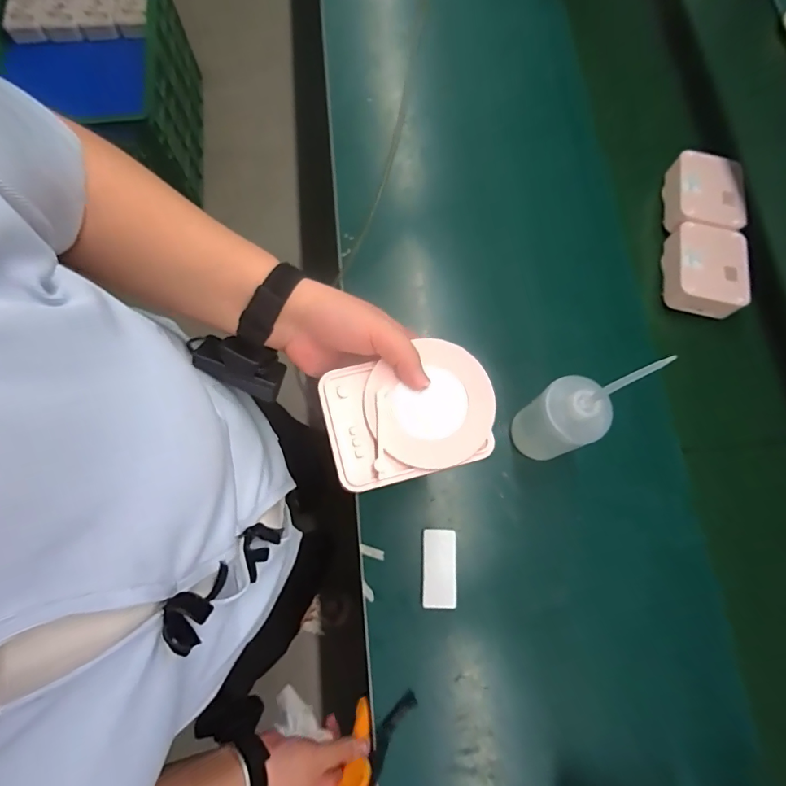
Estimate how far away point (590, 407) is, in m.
0.481
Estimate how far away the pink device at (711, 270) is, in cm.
67.1
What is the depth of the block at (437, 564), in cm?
57.9
